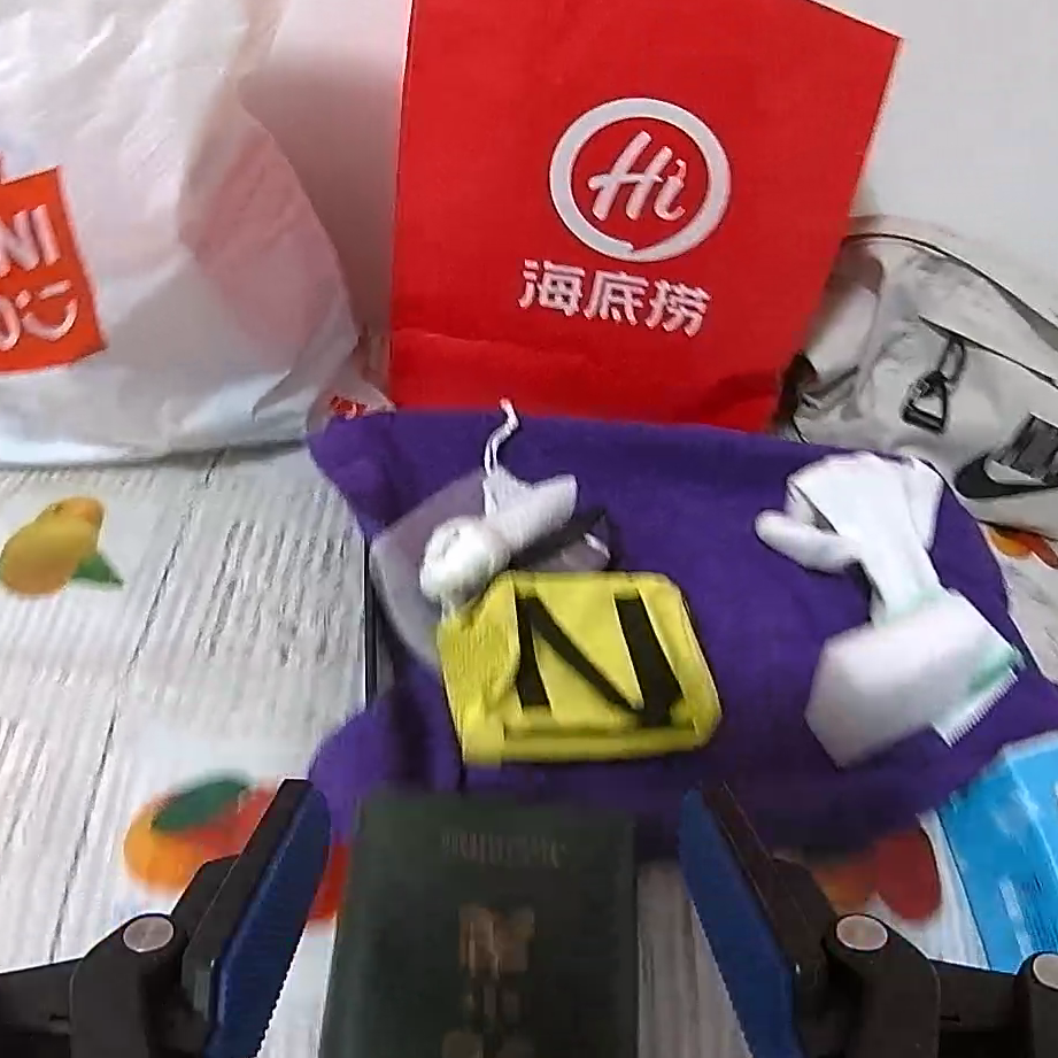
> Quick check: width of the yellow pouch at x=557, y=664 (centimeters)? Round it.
10 cm
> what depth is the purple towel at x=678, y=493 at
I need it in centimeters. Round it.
36 cm
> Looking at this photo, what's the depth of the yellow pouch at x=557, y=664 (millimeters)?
261 mm
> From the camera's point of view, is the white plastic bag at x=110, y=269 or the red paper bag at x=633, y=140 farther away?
The red paper bag
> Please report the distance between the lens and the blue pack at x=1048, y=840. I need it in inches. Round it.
8 in
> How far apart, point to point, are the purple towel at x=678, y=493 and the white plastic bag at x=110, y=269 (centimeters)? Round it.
29 cm
